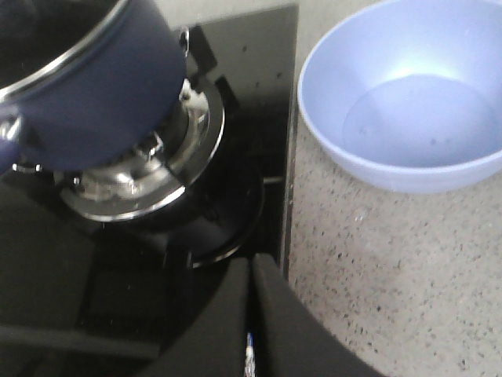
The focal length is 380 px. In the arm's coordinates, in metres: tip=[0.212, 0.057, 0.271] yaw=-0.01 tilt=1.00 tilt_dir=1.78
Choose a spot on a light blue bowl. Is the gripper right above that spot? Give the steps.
Light blue bowl: pixel (400, 86)
Where the gripper would land: (337, 363)
Gap right in the picture ≈ 0.083 m
Gap up in the picture ≈ 0.199 m
Picture right, in the arm's axes = (cos(yaw), sin(yaw)) = (cos(-0.01), sin(-0.01)) = (1.000, -0.010)
Picture up, in the arm's axes = (-sin(yaw), cos(yaw)) = (0.010, 1.000)
Move = gap right × picture right + gap up × picture up = 0.083 × (1.000, -0.010) + 0.199 × (0.010, 1.000) = (0.085, 0.198) m
New position = tip + move = (0.212, 0.057) + (0.085, 0.198) = (0.297, 0.255) m
Distance to move = √(0.085² + 0.198²) = 0.215 m
Lined up (within 0.02 m)? 0.215 ≥ 0.02, so no
